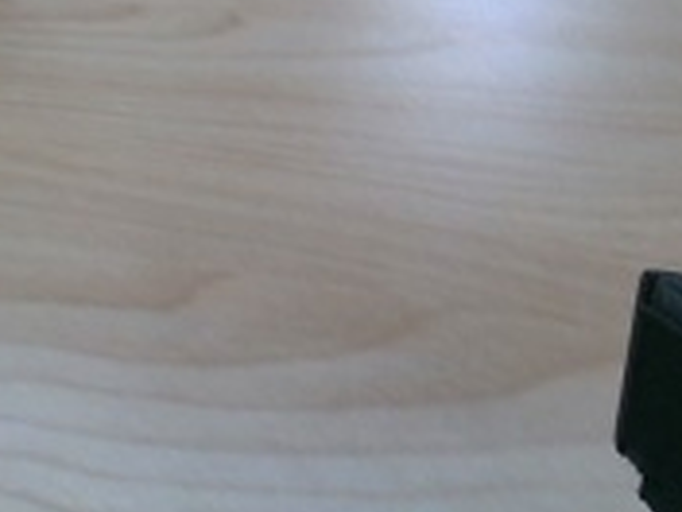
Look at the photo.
<question>The spot at x=25, y=141 — depth in millimeters? Number only.</question>
<answer>230</answer>
<question>i need the depth for the spot at x=482, y=467
Give it in millimeters. Number only.</question>
<answer>184</answer>
<question>Give me the range from the camera to the spot at x=323, y=308. Give it in millimeters. Number only.</question>
<answer>204</answer>
<question>Estimate the distance between the camera and the spot at x=246, y=29. Give it in millimeters. Number only.</question>
<answer>262</answer>
<question>Now find how far the spot at x=168, y=331 is from the spot at x=323, y=308. Give it in millimeters. Number only.</question>
<answer>38</answer>
